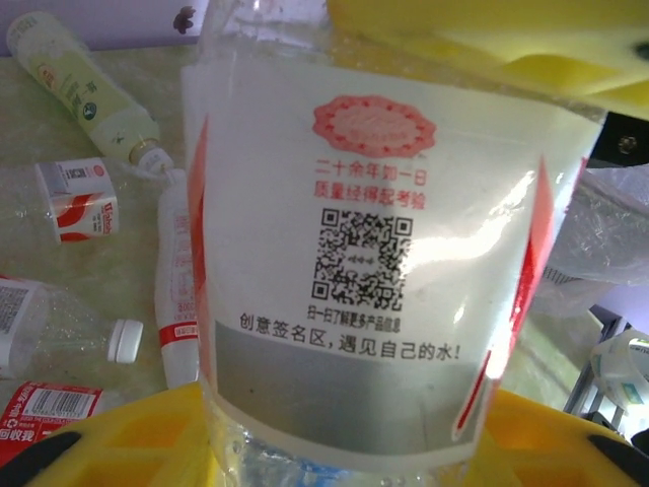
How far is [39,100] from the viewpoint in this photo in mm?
428

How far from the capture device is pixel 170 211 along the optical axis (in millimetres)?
355

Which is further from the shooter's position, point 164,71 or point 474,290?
point 164,71

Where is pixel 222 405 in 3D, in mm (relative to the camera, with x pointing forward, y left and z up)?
(61, 16, -25)

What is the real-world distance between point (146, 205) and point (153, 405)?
364mm

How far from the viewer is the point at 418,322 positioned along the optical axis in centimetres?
5.2

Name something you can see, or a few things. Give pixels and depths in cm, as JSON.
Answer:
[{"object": "red-and-white label", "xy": [375, 304], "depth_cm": 5.1}]

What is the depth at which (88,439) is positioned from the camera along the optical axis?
0.202 feet

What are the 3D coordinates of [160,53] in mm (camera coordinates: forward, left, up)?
(551, 228, 265)

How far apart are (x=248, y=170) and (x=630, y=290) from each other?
2.447ft

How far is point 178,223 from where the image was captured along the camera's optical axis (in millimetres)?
348

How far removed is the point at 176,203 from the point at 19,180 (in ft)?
0.388

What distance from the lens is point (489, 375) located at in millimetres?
57

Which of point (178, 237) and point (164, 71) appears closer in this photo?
point (178, 237)

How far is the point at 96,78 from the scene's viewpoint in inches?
15.71

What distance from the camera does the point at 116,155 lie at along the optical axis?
0.390 meters

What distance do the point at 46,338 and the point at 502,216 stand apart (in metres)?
0.352

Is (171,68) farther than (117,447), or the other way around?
(171,68)
